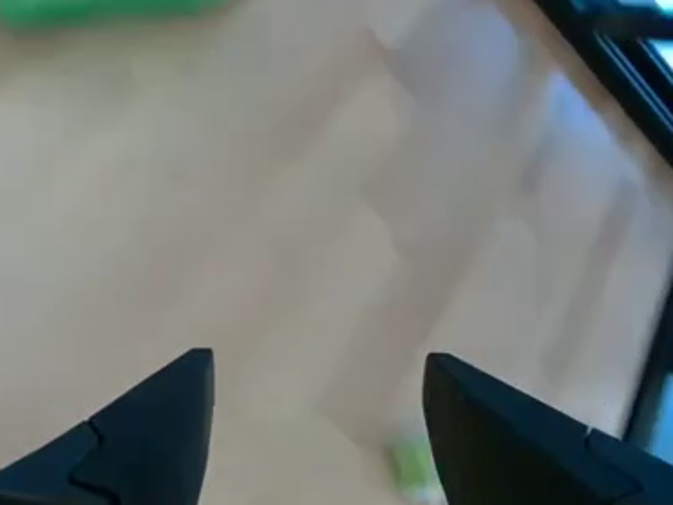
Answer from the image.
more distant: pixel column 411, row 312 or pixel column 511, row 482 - pixel column 411, row 312
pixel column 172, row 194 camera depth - 31.7 cm
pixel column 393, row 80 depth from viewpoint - 43.5 cm
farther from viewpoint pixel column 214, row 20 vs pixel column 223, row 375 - pixel column 214, row 20
